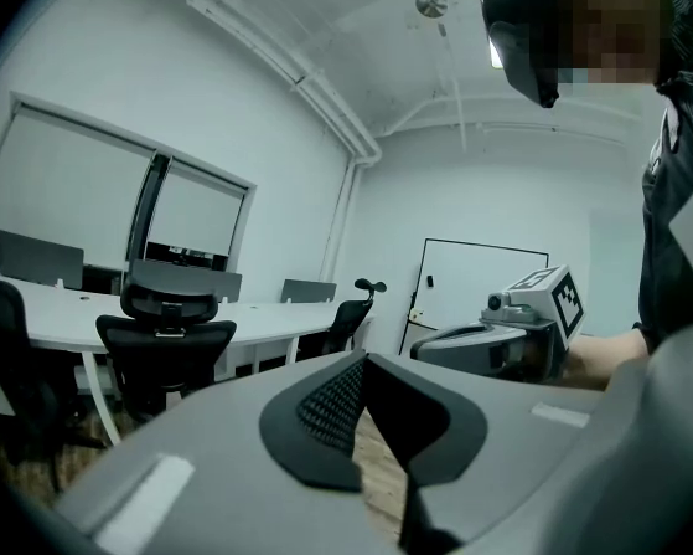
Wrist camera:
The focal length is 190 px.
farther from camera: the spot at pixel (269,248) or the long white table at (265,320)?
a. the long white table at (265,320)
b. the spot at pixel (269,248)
b
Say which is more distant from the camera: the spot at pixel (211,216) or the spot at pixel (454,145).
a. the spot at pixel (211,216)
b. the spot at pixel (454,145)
b
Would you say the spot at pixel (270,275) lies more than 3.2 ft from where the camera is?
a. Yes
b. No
a
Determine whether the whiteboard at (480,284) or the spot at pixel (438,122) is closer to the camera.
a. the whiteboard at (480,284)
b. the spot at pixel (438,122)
a
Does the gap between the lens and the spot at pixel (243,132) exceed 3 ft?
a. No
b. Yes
b
